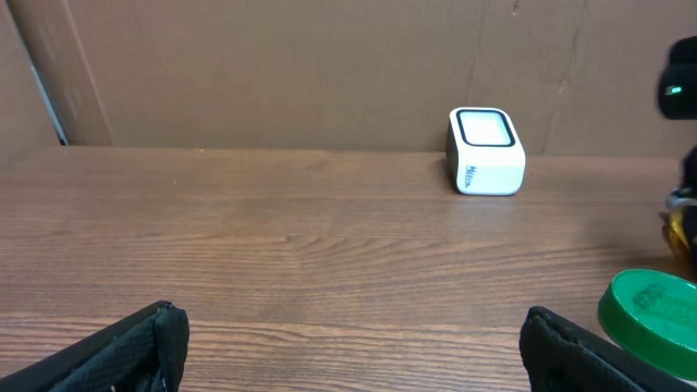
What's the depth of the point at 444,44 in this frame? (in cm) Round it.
The range from the camera to the point at 444,44 is 55 cm.
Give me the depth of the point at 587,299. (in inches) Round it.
From the viewpoint of this photo, the point at 587,299 is 13 in away.
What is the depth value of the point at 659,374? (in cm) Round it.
From the viewpoint of this photo, the point at 659,374 is 6 cm away.
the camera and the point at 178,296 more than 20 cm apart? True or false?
True
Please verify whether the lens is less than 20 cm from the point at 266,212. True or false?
False
